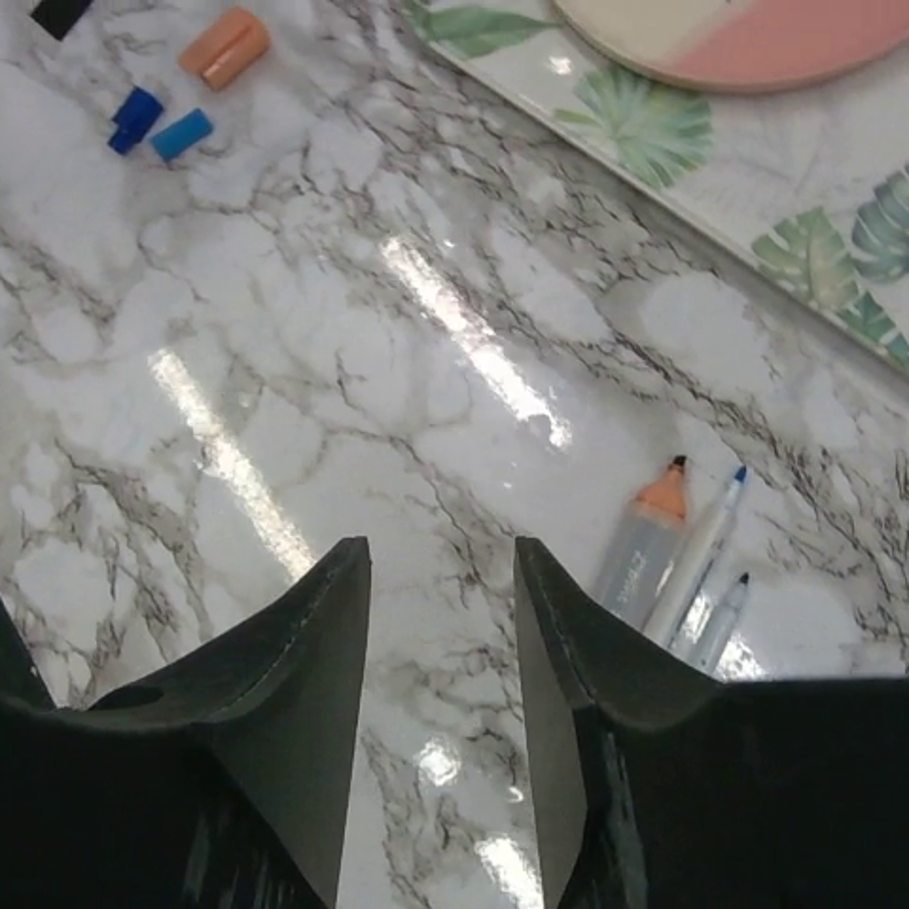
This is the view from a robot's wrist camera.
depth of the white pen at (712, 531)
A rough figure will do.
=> 30 cm
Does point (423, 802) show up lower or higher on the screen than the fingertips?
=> lower
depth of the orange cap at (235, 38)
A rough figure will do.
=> 37 cm
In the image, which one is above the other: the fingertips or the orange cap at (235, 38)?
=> the orange cap at (235, 38)
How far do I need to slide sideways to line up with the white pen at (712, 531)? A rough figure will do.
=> 10 cm right
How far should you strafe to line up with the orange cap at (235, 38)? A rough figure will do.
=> 11 cm left
